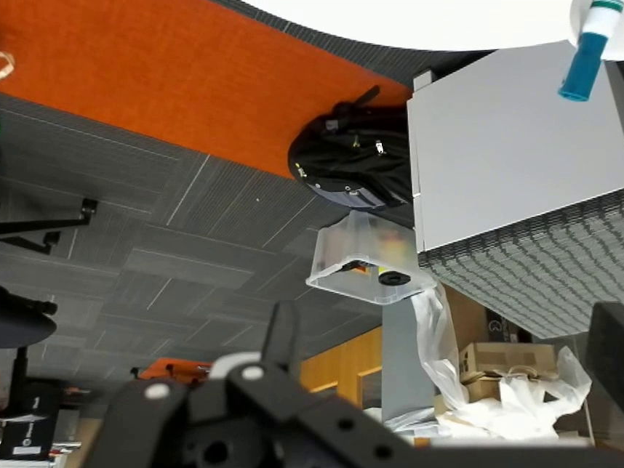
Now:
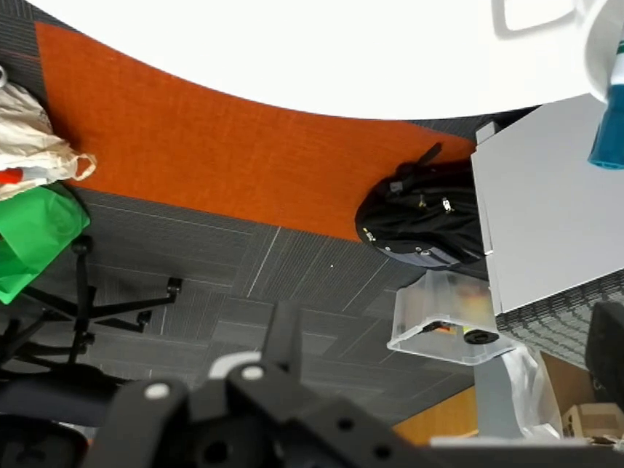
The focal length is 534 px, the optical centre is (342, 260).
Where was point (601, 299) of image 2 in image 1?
[512, 242]
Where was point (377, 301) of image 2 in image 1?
[298, 239]
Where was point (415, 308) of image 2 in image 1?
[336, 247]
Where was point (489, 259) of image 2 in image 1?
[416, 201]
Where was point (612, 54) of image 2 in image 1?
[587, 8]
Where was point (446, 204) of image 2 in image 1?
[379, 146]
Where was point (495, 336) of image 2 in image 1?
[407, 279]
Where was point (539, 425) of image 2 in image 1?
[438, 360]
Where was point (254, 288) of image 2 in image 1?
[174, 217]
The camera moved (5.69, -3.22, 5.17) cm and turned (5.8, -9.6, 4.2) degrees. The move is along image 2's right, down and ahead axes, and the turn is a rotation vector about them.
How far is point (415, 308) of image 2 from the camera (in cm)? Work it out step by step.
Same point in image 1: (336, 247)
Lens distortion: small
With the camera's turn undone = (336, 247) rotated by (-5.8, 9.6, -4.2) degrees = (427, 299)
Disparity in x = 427 - 415 = 12 px
Pixels from centre = 427 - 342 = 85 px
Depth = (focal length * move right - pixels from centre * move ahead) / disparity = (534 * 5.69 - 85 * 5.17) / 12 = (3038.46 - 439.45) / 12 = 2599.01 / 12 = 216.6 cm
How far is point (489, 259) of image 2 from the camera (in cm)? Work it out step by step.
Same point in image 1: (416, 201)
Lens distortion: small
With the camera's turn undone = (416, 201) rotated by (-5.8, 9.6, -4.2) degrees = (507, 245)
Disparity in x = 507 - 489 = 18 px
Pixels from centre = 507 - 342 = 165 px
Depth = (focal length * move right - pixels from centre * move ahead) / disparity = (534 * 5.69 - 165 * 5.17) / 18 = (3038.46 - 853.05) / 18 = 2185.41 / 18 = 121.4 cm
